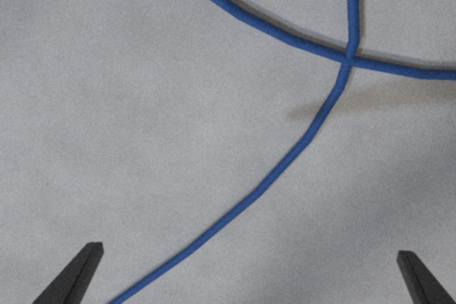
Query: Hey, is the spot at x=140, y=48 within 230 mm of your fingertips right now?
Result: yes
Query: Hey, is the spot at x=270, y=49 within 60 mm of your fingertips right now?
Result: no
